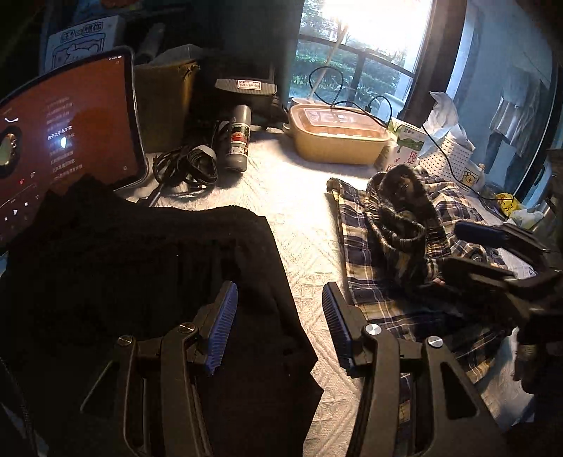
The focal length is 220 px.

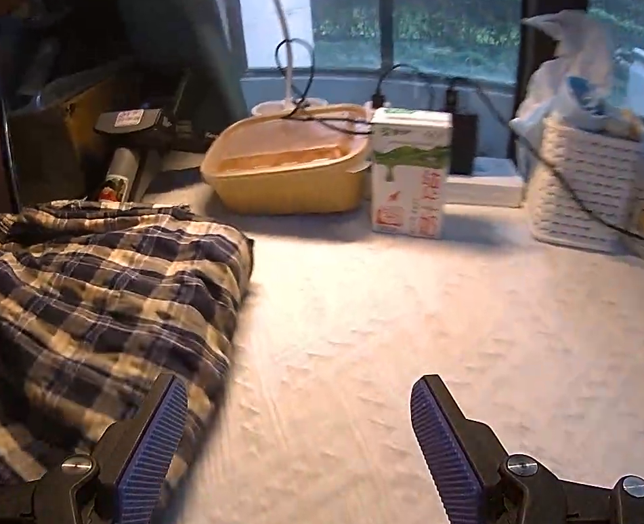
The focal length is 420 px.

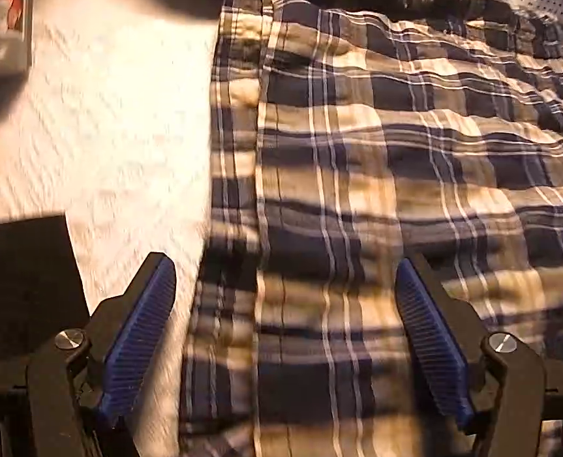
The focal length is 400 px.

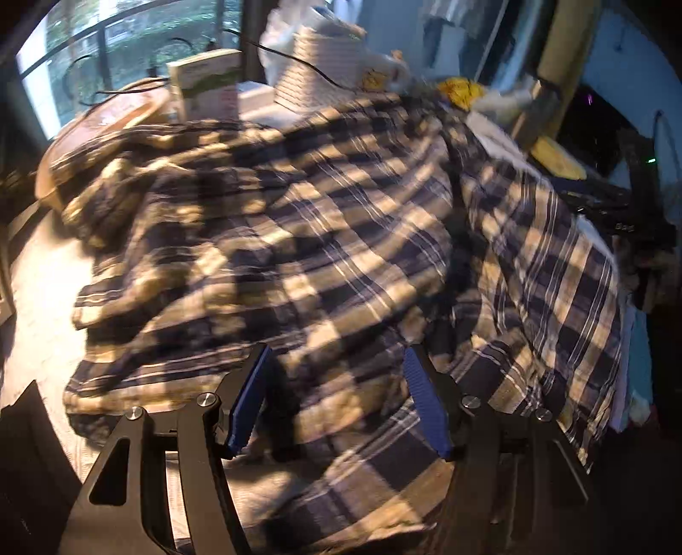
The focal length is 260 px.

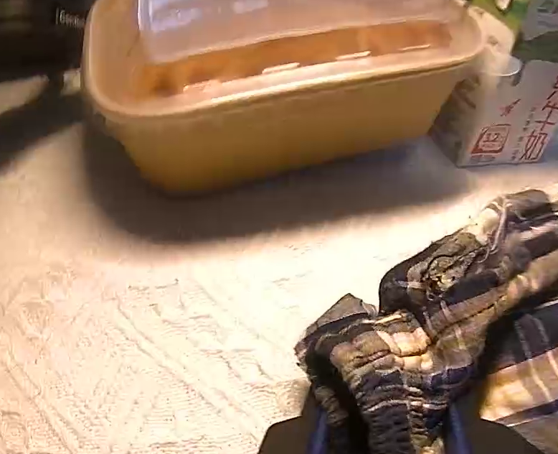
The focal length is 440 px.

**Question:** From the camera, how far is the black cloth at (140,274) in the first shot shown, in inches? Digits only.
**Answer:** 4.9

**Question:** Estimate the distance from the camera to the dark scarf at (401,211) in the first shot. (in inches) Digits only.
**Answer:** 7.4

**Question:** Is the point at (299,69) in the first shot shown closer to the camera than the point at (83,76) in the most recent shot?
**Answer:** no

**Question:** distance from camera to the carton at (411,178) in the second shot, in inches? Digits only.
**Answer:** 13.6

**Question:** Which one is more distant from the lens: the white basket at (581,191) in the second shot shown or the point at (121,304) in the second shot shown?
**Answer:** white basket at (581,191) in the second shot shown

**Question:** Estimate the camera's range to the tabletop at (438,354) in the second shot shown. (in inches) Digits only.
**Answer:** 10.5

